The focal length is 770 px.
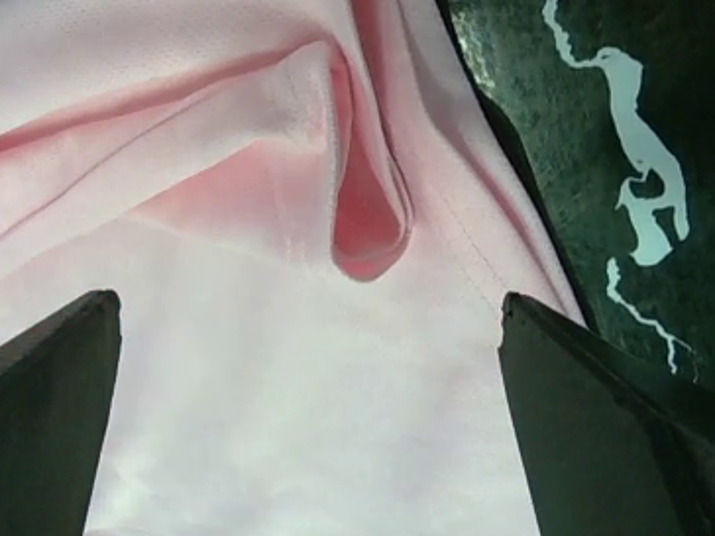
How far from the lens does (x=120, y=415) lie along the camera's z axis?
34.4 centimetres

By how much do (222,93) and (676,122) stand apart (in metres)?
0.095

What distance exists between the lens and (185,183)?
0.664 feet

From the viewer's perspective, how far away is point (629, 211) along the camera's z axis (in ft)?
0.538

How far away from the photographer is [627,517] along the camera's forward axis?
93 millimetres

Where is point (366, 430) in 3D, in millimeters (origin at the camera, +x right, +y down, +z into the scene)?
(3, 54, 264)

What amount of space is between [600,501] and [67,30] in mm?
158

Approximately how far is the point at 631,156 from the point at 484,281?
48mm

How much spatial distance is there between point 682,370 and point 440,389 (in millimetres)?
68

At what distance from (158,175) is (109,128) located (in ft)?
0.071

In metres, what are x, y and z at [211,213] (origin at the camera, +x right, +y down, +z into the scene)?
(-0.040, -0.015, 0.207)

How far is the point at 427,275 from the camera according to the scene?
0.196 metres

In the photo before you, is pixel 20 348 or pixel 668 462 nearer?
pixel 668 462

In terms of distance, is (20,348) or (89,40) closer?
(20,348)

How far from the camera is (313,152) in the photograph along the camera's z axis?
171mm

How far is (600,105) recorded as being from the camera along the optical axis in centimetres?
15.0

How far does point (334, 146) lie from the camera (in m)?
0.165

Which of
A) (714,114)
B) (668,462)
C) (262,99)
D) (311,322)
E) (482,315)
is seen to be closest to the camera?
(668,462)

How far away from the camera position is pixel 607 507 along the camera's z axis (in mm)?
100

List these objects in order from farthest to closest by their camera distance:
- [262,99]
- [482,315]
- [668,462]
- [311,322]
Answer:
[311,322], [482,315], [262,99], [668,462]

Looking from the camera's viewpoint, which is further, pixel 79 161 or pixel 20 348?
pixel 79 161

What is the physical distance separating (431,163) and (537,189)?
0.024m

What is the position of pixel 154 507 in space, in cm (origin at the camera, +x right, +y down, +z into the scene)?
(-10.6, 12.4, 40.4)
